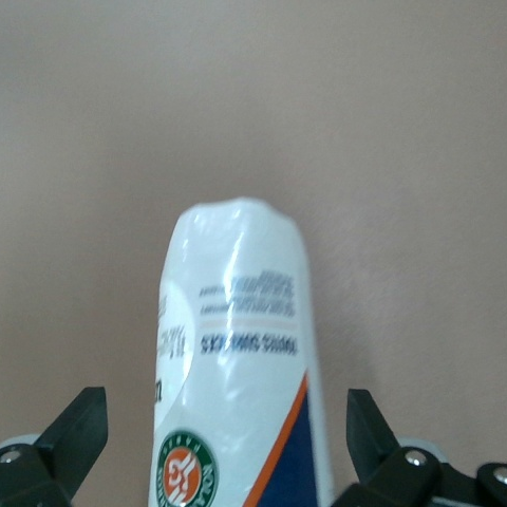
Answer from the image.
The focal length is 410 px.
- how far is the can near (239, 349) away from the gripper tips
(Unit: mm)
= 32
